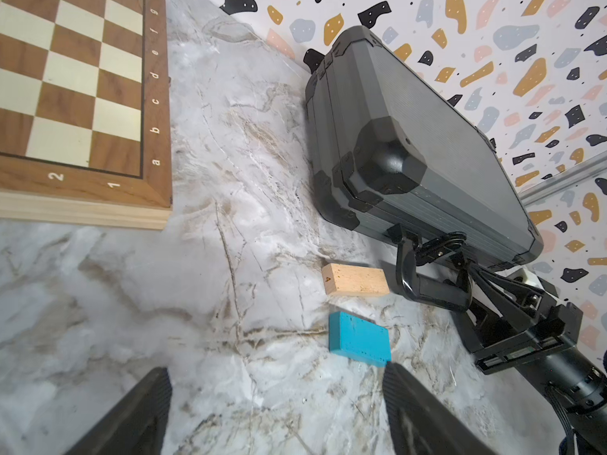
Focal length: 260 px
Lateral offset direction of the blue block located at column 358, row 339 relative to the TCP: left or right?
Right
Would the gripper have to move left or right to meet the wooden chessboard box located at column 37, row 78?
Left
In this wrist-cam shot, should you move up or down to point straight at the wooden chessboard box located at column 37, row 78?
Up
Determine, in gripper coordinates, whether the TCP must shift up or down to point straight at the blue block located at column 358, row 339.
Down
